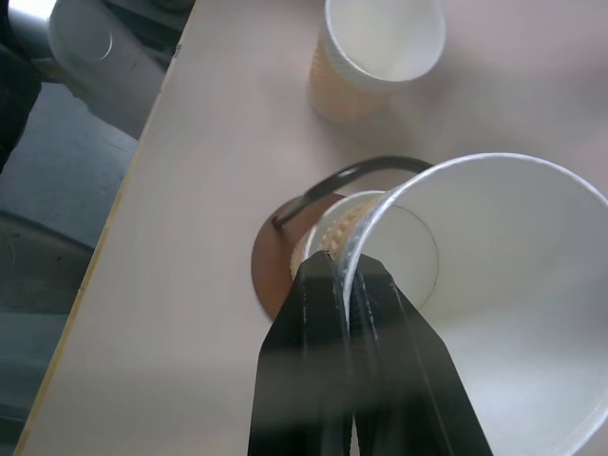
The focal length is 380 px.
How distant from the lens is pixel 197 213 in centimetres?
26.6

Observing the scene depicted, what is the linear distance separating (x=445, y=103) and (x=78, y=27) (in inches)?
13.19

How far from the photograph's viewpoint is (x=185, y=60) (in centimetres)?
27.4

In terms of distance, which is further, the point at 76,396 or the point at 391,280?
the point at 76,396

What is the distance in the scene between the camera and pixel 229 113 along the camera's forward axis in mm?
278

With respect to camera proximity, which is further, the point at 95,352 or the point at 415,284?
the point at 95,352

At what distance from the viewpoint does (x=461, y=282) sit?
0.469 ft

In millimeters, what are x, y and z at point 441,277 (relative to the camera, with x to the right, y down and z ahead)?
(58, 20, 153)

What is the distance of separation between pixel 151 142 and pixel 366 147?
0.532 ft

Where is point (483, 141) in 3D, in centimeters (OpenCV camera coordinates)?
(16.0, -7.6, 32.3)

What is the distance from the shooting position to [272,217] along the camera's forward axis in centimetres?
27.4

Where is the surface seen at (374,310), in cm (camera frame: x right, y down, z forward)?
(1.4, 1.5, 6.9)

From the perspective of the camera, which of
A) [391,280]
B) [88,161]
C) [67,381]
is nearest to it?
[391,280]

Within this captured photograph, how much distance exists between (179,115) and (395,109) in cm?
17.0

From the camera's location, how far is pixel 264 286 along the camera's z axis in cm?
26.9

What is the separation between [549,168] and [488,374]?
0.07m

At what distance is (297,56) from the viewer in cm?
29.3

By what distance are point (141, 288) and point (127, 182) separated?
73 mm

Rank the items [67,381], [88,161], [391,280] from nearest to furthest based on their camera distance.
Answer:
[391,280]
[67,381]
[88,161]

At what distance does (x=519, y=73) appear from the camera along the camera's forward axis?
0.34 meters

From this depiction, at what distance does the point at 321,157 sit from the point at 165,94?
0.404 feet

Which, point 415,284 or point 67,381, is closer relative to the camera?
point 415,284

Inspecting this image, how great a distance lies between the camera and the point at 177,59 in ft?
0.90
